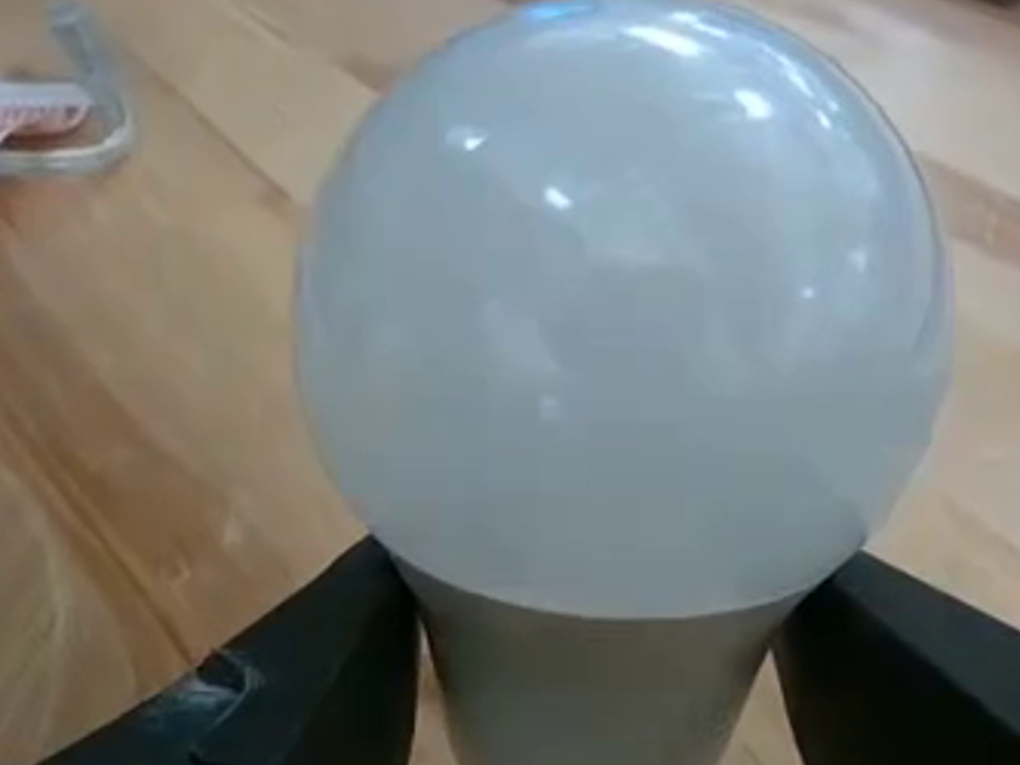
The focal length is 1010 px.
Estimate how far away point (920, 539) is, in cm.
18.0
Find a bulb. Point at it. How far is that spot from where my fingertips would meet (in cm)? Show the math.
Where the fingertips would meet: at (632, 569), depth ≈ 10.9 cm
Bulb: at (622, 265), depth ≈ 6.7 cm
Forward = object depth - fingertip depth = 6.7 - 10.9 = -4.2 cm
Right of the fingertips ≈ -0.5 cm
Down from the fingertips ≈ -2.7 cm
Distance = √(forward² + right² + down²) = √((-4.2)² + (-0.5)² + (-2.7)²) = 5.0 cm
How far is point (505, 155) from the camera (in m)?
0.069
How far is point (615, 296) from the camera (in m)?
0.067
